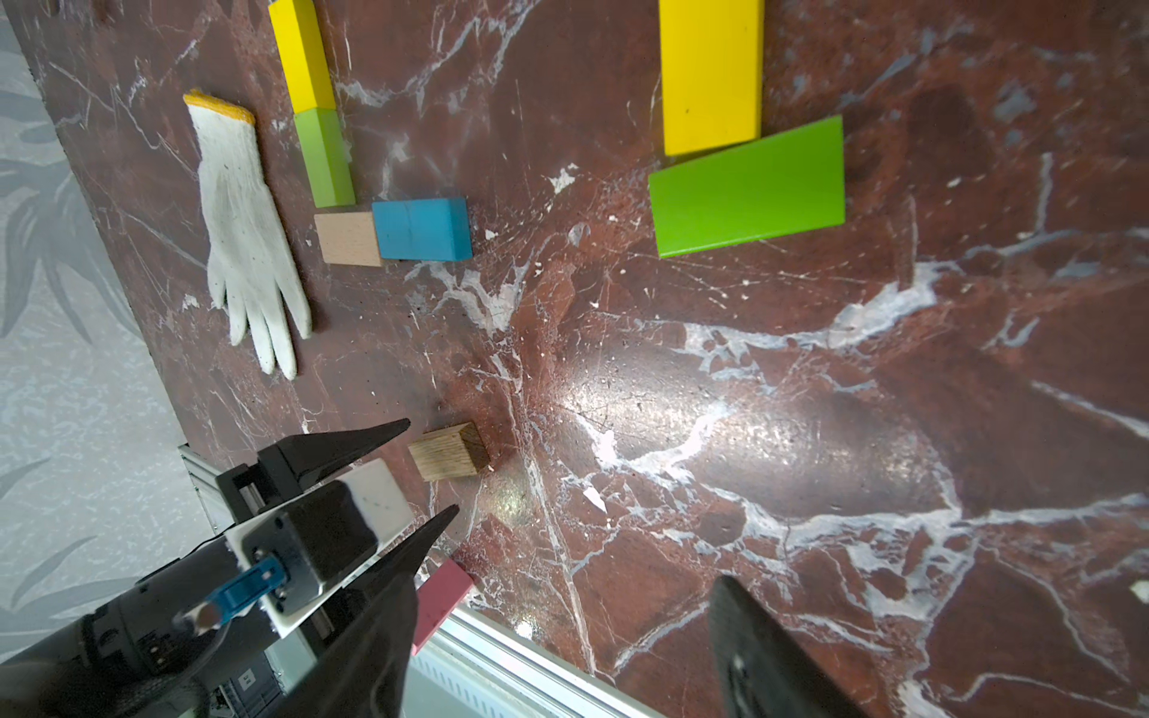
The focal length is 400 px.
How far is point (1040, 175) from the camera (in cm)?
11.3
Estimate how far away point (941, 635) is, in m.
0.165
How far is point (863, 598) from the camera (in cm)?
17.6
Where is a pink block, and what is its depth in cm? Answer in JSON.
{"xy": [441, 591], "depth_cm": 31.8}
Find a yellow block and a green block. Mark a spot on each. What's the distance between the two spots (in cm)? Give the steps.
Yellow block: pixel (708, 75), depth ~ 13.2 cm
Green block: pixel (745, 186), depth ~ 13.7 cm
Gap in the image plane ~ 3.5 cm
Depth gap = 13.7 - 13.2 = 0.5 cm
Total distance = sqrt(gap in the image plane**2 + depth gap**2) = sqrt(3.5**2 + 0.5**2) = 3.5 cm
